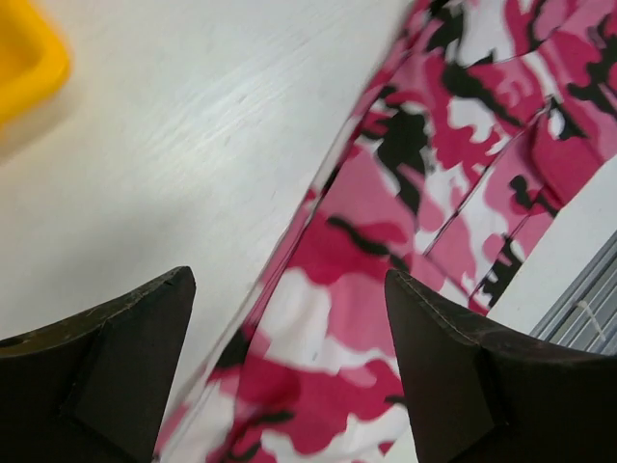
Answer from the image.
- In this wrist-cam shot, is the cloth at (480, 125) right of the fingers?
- Yes
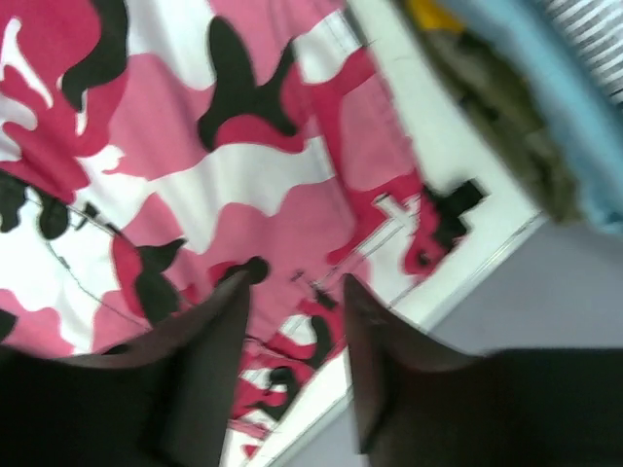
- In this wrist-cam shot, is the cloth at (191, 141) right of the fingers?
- No
